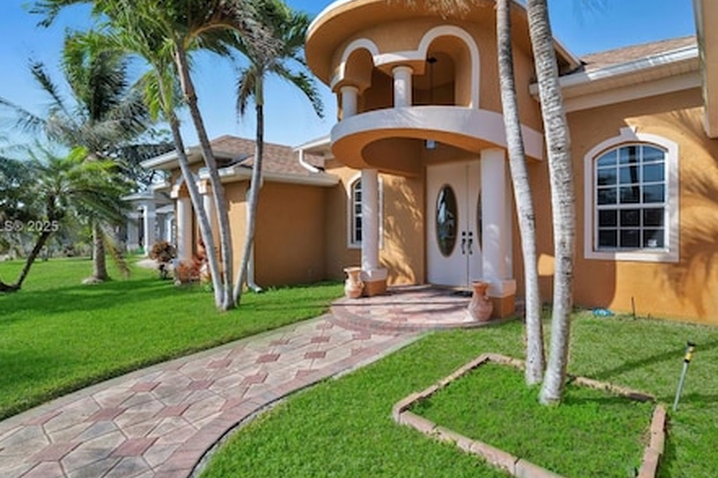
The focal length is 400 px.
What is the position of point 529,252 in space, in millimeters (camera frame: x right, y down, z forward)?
(1826, 141, 4218)

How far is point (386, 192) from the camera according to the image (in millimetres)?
11553

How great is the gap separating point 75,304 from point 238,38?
7.86 meters

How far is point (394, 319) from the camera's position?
7604mm

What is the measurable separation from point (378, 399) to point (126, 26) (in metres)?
8.47

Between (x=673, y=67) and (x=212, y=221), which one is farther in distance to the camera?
(x=212, y=221)

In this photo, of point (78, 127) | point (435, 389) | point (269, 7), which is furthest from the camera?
point (78, 127)

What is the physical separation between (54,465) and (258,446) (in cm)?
174

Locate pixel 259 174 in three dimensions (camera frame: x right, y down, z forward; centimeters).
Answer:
(-240, -158, 983)

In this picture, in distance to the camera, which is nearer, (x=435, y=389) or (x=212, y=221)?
(x=435, y=389)

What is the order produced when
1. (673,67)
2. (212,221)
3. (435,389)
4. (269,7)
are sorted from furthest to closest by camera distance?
(212,221)
(269,7)
(673,67)
(435,389)

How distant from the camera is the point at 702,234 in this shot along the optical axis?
6.97 m

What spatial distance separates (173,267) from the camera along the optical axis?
1573 cm

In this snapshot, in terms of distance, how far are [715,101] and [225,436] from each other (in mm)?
6941

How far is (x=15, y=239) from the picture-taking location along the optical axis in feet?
45.2

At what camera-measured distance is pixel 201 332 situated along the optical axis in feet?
24.2

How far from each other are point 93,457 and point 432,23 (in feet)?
26.7

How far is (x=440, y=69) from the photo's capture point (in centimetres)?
1007

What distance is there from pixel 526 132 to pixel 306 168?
764 centimetres

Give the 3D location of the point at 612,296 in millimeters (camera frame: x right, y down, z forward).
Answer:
(5119, 1150, 7946)

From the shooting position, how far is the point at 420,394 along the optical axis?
14.4 ft

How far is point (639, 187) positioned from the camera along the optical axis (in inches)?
301

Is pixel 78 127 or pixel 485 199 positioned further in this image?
pixel 78 127
